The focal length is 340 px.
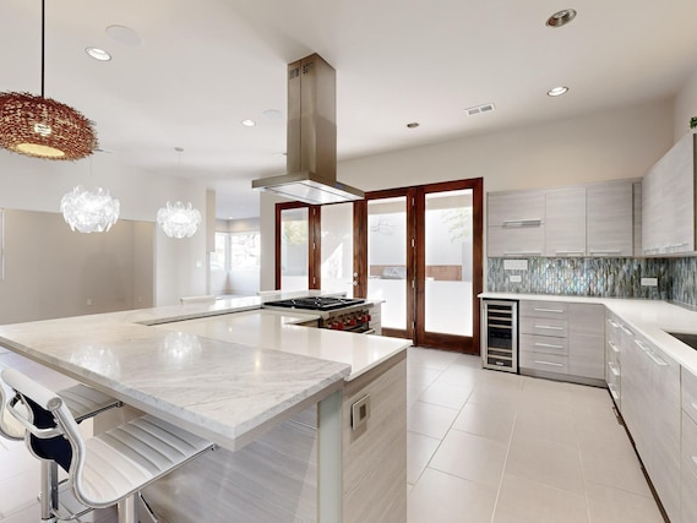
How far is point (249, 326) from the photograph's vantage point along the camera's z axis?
6.75 ft

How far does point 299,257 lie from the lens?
645 cm

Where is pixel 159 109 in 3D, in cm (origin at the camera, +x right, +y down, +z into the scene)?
(-212, -170, 376)

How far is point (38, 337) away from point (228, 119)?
330 centimetres

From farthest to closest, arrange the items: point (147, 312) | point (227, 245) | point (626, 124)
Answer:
point (227, 245) → point (626, 124) → point (147, 312)

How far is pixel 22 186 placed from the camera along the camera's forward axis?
15.5 feet

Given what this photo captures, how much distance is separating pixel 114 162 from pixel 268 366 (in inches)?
248

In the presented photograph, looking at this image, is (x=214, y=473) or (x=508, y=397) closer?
(x=214, y=473)

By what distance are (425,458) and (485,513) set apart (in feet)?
1.71

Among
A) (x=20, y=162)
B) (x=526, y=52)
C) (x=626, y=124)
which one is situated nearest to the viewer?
(x=526, y=52)

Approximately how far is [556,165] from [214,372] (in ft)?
15.1

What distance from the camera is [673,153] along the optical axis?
8.76 feet

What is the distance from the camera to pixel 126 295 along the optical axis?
821 cm

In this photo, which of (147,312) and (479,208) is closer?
(147,312)

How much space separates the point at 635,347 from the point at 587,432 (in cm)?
82

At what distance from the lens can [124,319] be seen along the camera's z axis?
2109 millimetres

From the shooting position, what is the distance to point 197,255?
7.35 meters

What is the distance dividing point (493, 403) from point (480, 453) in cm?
92

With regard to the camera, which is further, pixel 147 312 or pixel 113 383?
pixel 147 312

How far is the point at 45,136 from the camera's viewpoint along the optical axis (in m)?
1.76

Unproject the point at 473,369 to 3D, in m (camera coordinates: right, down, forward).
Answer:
(1.46, 1.27, 4.16)

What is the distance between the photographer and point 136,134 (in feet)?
14.7

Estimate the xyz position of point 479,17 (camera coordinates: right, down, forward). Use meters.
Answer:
(0.89, -1.68, 2.42)
